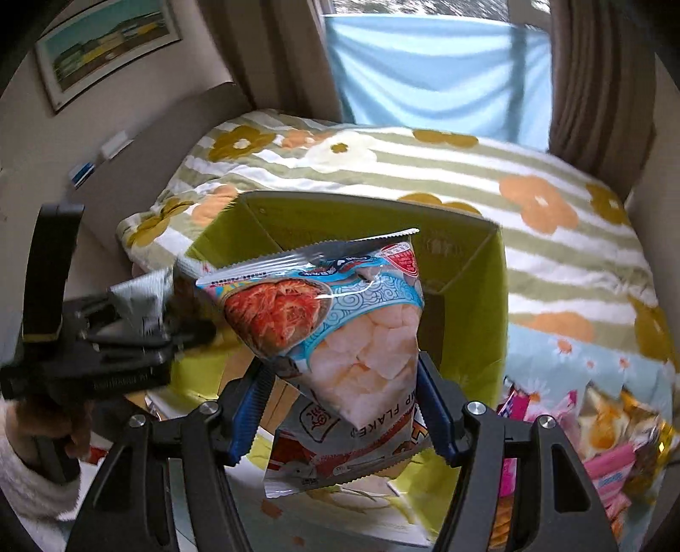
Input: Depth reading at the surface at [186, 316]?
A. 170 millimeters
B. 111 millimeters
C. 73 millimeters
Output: A. 170 millimeters
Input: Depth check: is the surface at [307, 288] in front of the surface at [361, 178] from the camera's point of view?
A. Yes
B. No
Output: A. Yes
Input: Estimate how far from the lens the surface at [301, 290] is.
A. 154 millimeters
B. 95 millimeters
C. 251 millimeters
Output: B. 95 millimeters
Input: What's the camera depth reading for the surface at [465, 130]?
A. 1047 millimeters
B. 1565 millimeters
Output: A. 1047 millimeters
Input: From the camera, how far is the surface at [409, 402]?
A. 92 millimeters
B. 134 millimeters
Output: A. 92 millimeters
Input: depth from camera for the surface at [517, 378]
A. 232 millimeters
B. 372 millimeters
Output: A. 232 millimeters
